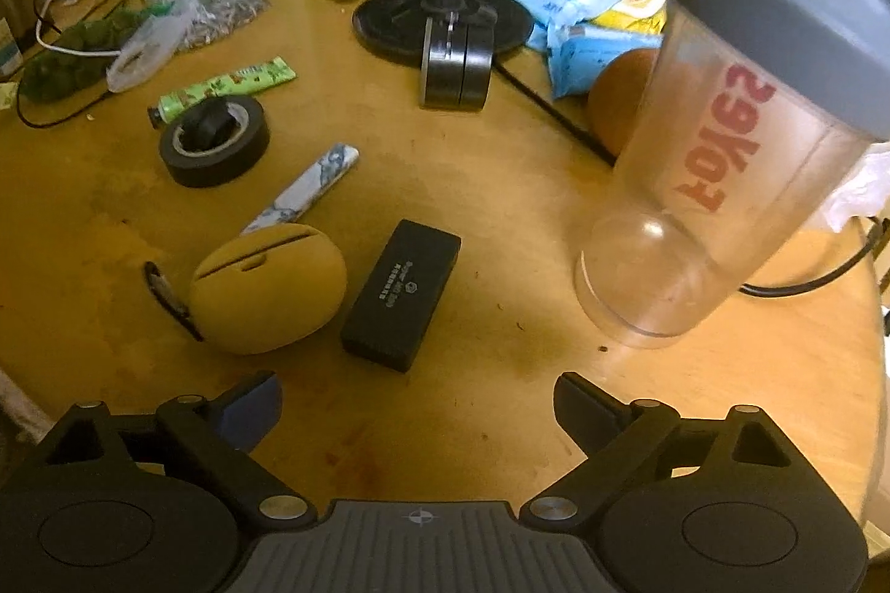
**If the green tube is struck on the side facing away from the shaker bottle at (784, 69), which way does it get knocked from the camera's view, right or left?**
Right

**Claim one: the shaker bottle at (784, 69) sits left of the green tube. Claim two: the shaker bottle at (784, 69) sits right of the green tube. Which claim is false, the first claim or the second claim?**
The first claim

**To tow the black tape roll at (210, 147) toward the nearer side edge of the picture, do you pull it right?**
No

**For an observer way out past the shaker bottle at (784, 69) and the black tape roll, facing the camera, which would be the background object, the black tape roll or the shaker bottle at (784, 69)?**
The shaker bottle

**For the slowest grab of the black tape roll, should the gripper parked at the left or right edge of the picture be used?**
Right

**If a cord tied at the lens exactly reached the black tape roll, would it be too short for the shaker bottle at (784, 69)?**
No

